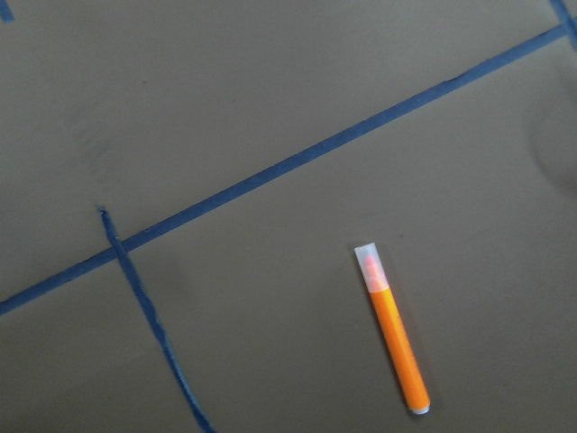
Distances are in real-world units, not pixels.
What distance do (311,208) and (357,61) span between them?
0.403ft

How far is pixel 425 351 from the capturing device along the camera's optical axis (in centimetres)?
32.6

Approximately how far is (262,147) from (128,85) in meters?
0.12

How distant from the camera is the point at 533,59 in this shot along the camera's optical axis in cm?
33.1

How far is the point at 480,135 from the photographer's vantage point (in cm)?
33.0

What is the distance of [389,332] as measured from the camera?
32.6cm

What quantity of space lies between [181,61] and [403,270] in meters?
0.24

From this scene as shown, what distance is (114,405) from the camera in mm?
330

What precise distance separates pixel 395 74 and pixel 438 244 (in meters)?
0.14

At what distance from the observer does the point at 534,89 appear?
0.33 metres

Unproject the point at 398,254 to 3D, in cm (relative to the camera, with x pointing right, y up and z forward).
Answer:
(8.5, -2.8, 32.9)

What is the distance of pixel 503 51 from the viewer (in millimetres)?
332

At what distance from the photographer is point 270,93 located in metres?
0.34

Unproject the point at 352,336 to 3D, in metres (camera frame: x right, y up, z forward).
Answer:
(0.050, -0.092, 0.328)

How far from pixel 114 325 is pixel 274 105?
216 millimetres

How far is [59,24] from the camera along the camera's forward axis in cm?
34.1

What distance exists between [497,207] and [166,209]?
0.856 feet

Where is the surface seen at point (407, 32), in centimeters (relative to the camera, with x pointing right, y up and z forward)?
(9.4, 14.8, 33.4)
